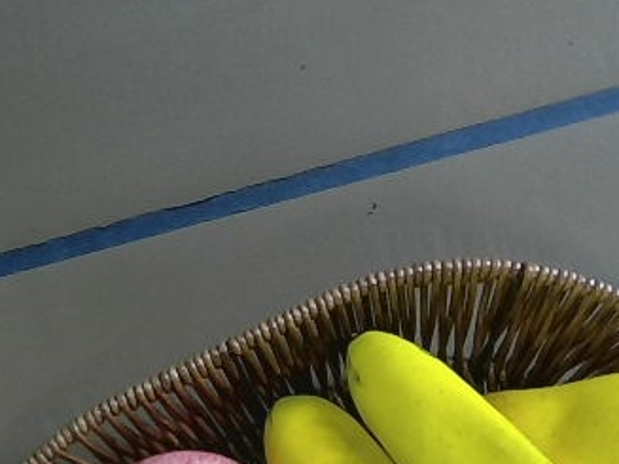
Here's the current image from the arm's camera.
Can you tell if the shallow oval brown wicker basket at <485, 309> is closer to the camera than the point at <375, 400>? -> nope
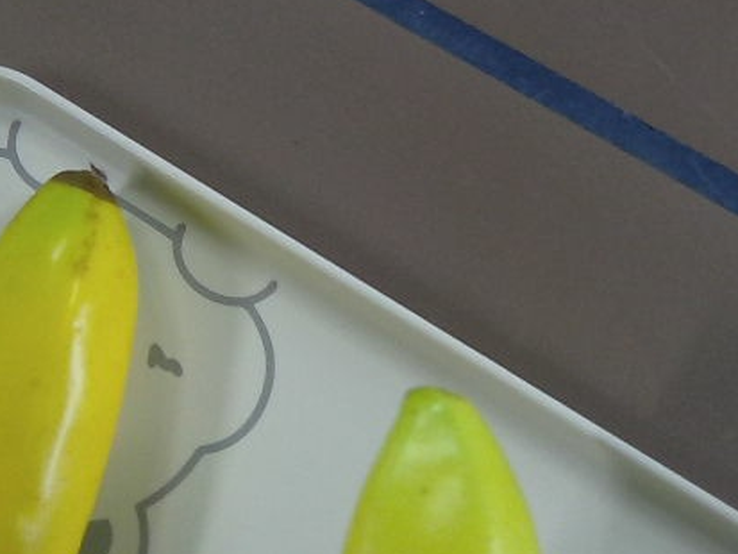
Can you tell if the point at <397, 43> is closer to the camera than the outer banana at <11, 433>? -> nope
